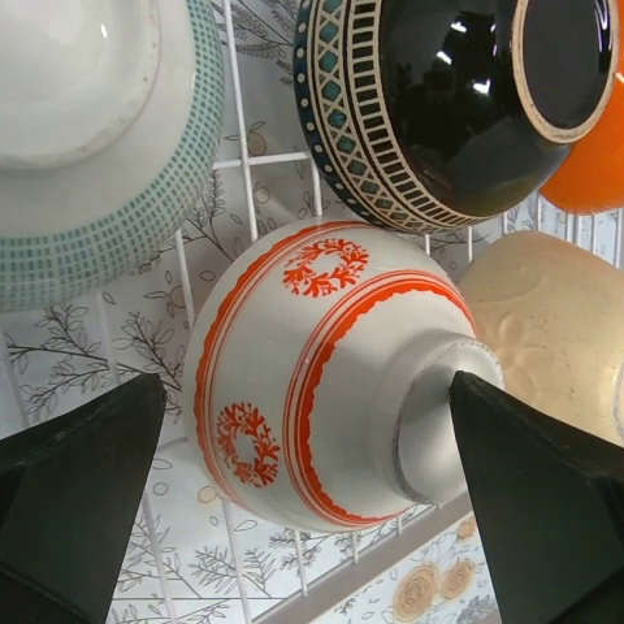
Does the red-patterned white bowl seen at 323,377 fit in 0.034m of space side to side? (Y/N) -> N
From where this photo was taken, how far away is the red-patterned white bowl seen at 323,377, in metres? Digits only. -> 0.133
What's the straight distance from the red-patterned white bowl seen at 323,377 over to the teal-checked bowl seen at 37,156, in metres? Digits only. -> 0.082
